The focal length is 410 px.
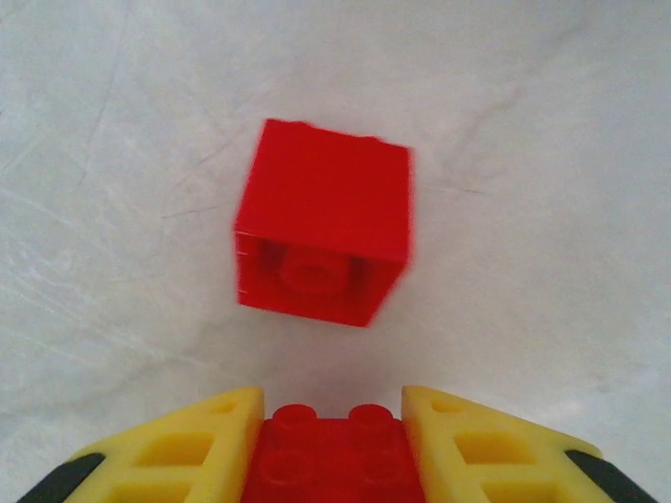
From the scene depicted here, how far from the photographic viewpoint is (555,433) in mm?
68

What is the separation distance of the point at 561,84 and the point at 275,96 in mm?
68

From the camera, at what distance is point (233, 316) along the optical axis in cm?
10.1

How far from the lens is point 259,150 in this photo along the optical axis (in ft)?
0.26

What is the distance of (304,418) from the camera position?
7.7 centimetres

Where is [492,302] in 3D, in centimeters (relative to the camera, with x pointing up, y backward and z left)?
(-1.3, -10.4, -4.1)

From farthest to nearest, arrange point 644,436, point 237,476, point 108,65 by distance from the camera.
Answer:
point 644,436
point 108,65
point 237,476

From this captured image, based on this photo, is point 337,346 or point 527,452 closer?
point 527,452

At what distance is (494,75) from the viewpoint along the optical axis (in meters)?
0.10

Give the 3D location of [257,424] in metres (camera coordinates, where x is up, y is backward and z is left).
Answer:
(-0.033, -0.078, 0.014)

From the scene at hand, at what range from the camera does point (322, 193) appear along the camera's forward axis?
0.248 feet

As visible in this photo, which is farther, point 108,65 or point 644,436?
point 644,436

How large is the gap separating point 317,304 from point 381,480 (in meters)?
0.04

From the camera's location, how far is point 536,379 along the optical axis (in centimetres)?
10.8

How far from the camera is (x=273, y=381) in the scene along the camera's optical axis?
104 millimetres

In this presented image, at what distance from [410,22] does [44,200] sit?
94mm

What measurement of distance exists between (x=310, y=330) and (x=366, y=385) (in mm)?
20
